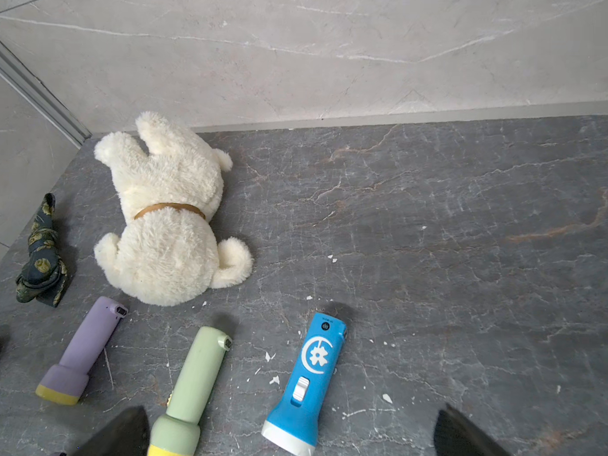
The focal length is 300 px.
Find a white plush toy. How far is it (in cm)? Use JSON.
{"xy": [164, 262], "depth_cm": 31.8}
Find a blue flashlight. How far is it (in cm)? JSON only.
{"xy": [291, 426], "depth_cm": 24.7}
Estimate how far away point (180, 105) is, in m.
0.57
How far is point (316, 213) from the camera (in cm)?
39.1
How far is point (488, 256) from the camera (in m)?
0.30
